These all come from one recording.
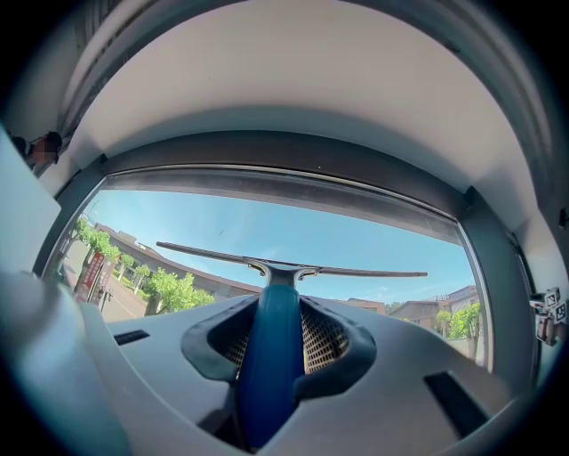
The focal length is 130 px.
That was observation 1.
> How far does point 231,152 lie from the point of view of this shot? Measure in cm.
Maybe 29.4 cm.
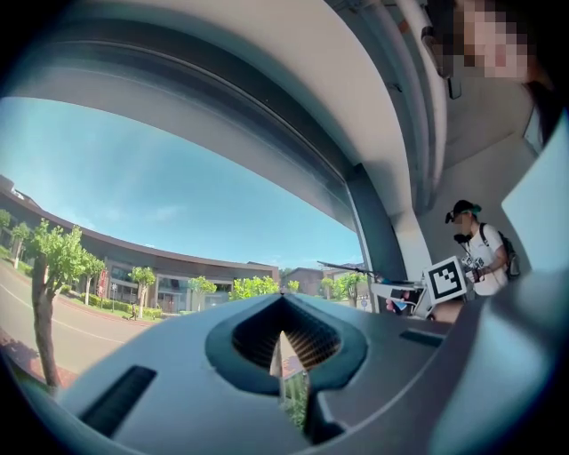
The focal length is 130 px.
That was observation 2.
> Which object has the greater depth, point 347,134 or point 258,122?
My answer is point 347,134.
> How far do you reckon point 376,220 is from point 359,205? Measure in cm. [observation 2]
Estimated: 11.3 cm.
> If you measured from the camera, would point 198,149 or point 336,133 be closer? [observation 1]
Point 336,133 is closer to the camera.
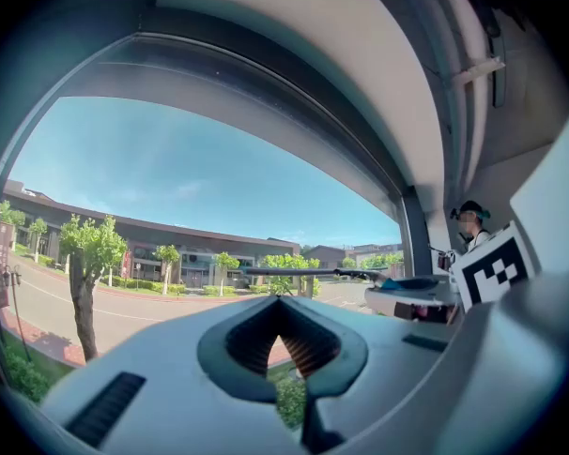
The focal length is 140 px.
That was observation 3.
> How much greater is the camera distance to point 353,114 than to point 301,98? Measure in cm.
7.0 cm, approximately.
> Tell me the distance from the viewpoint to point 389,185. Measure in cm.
Around 83.0 cm.
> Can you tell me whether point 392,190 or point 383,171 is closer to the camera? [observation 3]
Looks like point 383,171.
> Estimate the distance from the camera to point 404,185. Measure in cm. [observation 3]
Point 404,185 sits about 86.1 cm away.
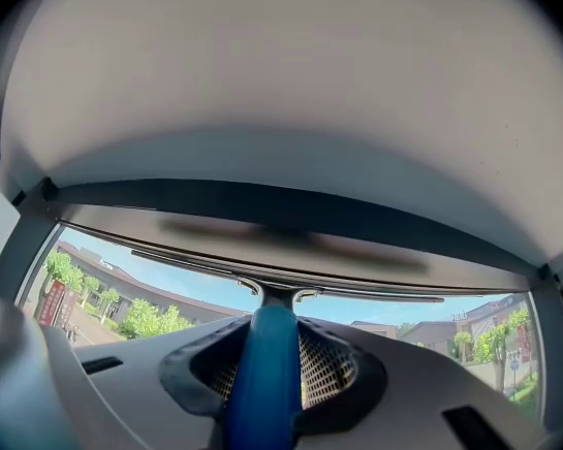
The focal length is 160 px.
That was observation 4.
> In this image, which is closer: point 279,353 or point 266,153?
Going with point 279,353.
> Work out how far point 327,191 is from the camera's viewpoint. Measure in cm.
I'd estimate 15.0 cm.
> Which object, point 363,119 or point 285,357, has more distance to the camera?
Point 363,119 lies farther out.
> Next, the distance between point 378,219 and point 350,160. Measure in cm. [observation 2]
My estimate is 33.2 cm.
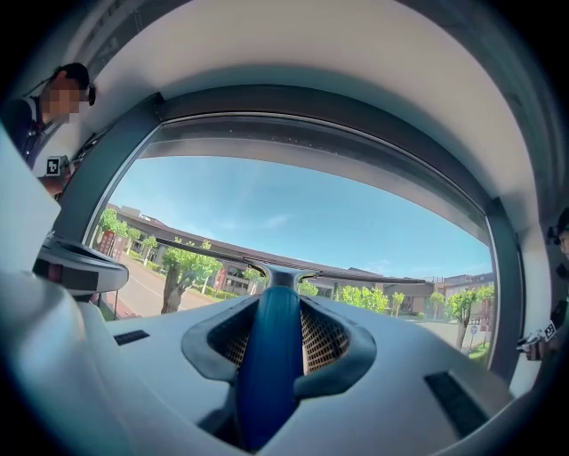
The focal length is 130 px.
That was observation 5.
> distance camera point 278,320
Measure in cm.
Around 7.4 cm.
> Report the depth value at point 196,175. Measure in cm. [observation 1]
That's 34.2 cm.
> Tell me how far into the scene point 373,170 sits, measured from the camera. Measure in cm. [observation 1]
Somewhere near 26.9 cm.
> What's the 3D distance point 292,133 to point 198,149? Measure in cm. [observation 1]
I get 25.9 cm.
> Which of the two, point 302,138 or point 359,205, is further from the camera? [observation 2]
It would be point 359,205.
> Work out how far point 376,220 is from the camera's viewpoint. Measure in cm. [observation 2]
It's about 52.7 cm away.
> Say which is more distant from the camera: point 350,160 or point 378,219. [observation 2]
Point 350,160 is the farther one.
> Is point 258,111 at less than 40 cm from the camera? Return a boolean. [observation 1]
True
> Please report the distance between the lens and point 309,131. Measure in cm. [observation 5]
Depth: 34.6 cm.
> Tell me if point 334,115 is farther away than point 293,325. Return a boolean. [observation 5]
True
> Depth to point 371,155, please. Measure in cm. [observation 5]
I'd say 37.0 cm.
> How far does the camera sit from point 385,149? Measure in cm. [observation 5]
Roughly 31.7 cm.
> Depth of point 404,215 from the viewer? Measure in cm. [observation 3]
Roughly 91.4 cm.
